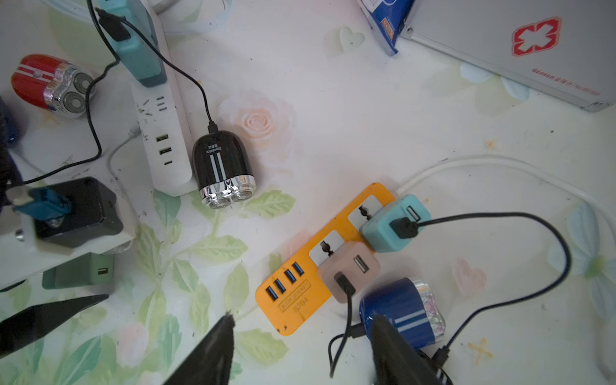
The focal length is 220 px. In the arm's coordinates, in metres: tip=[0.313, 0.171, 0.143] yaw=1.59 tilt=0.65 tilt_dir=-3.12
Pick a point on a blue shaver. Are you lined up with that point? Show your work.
Blue shaver: at (400, 309)
Spot straight below the gripper: (304, 282)
Gap right in the picture ≈ 0.087 m
Gap up in the picture ≈ -0.021 m
Picture right, in the arm's axes = (cos(yaw), sin(yaw)) = (cos(1.59), sin(1.59)) = (-0.019, 1.000)
Picture up, in the arm's axes = (-sin(yaw), cos(yaw)) = (-1.000, -0.019)
Move = gap right · picture right + gap up · picture up = 0.087 · (-0.019, 1.000) + (-0.021) · (-1.000, -0.019) = (0.019, 0.087) m
Target = tip + move = (0.313, 0.171) + (0.019, 0.087) = (0.332, 0.258) m
Length of the move = √(0.019² + 0.087²) = 0.089 m
Lined up (within 0.02 m)? 0.089 ≥ 0.02, so no
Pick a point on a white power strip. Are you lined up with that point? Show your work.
White power strip: at (163, 133)
Spot straight below the gripper: (304, 282)
Gap right in the picture ≈ -0.147 m
Gap up in the picture ≈ 0.139 m
Picture right, in the arm's axes = (cos(yaw), sin(yaw)) = (cos(1.59), sin(1.59)) = (-0.019, 1.000)
Picture up, in the arm's axes = (-sin(yaw), cos(yaw)) = (-1.000, -0.019)
Move = gap right · picture right + gap up · picture up = -0.147 · (-0.019, 1.000) + 0.139 · (-1.000, -0.019) = (-0.136, -0.150) m
Target = tip + move = (0.313, 0.171) + (-0.136, -0.150) = (0.177, 0.021) m
Length of the move = √((-0.136)² + (-0.150)²) = 0.202 m
Lined up (within 0.02 m)? 0.202 ≥ 0.02, so no
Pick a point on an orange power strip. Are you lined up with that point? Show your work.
Orange power strip: at (290, 296)
Spot straight below the gripper: (304, 282)
Gap right in the picture ≈ -0.012 m
Gap up in the picture ≈ -0.011 m
Picture right, in the arm's axes = (cos(yaw), sin(yaw)) = (cos(1.59), sin(1.59)) = (-0.019, 1.000)
Picture up, in the arm's axes = (-sin(yaw), cos(yaw)) = (-1.000, -0.019)
Move = gap right · picture right + gap up · picture up = -0.012 · (-0.019, 1.000) + (-0.011) · (-1.000, -0.019) = (0.011, -0.012) m
Target = tip + move = (0.313, 0.171) + (0.011, -0.012) = (0.324, 0.159) m
Length of the move = √(0.011² + (-0.012)²) = 0.016 m
Lined up (within 0.02 m)? 0.016 < 0.02, so yes
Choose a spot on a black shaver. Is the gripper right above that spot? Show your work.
Black shaver: at (222, 166)
Spot straight below the gripper: (304, 282)
Gap right in the picture ≈ -0.081 m
Gap up in the picture ≈ 0.103 m
Picture right, in the arm's axes = (cos(yaw), sin(yaw)) = (cos(1.59), sin(1.59)) = (-0.019, 1.000)
Picture up, in the arm's axes = (-sin(yaw), cos(yaw)) = (-1.000, -0.019)
Move = gap right · picture right + gap up · picture up = -0.081 · (-0.019, 1.000) + 0.103 · (-1.000, -0.019) = (-0.101, -0.083) m
Target = tip + move = (0.313, 0.171) + (-0.101, -0.083) = (0.212, 0.088) m
Length of the move = √((-0.101)² + (-0.083)²) = 0.131 m
Lined up (within 0.02 m)? 0.131 ≥ 0.02, so no
